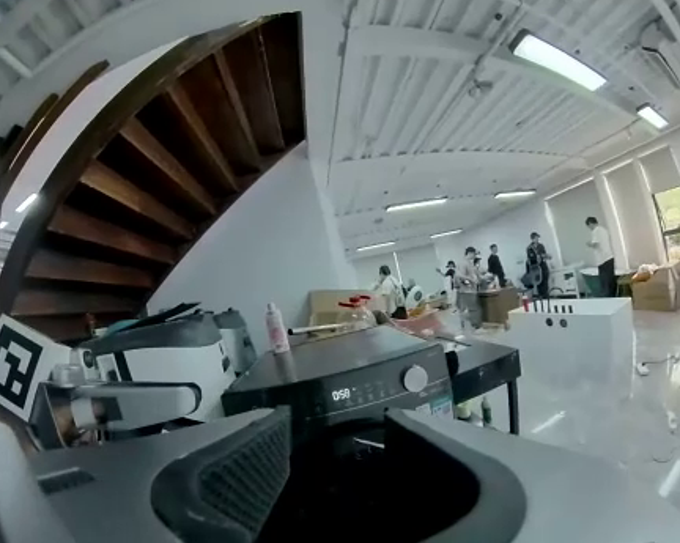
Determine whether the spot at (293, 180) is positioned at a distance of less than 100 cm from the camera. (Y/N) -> N
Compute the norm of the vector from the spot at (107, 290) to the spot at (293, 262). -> Approximately 1586 mm.
